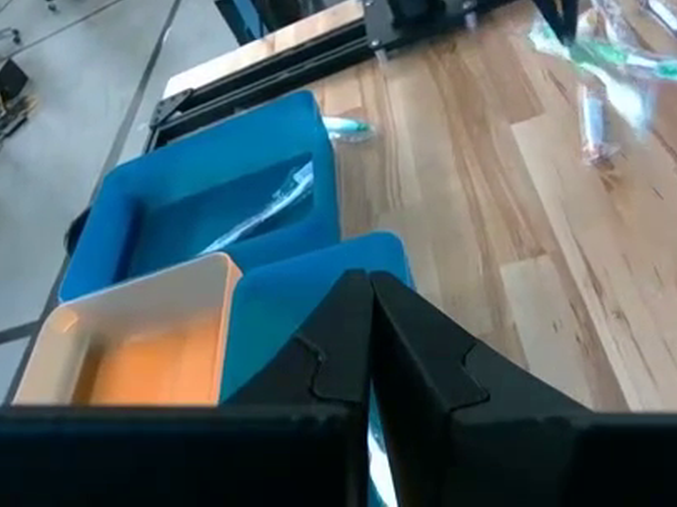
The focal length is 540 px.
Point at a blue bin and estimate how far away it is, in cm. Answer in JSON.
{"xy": [277, 296], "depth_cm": 40.5}
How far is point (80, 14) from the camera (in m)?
5.15
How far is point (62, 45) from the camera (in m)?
4.84
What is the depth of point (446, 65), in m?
0.57
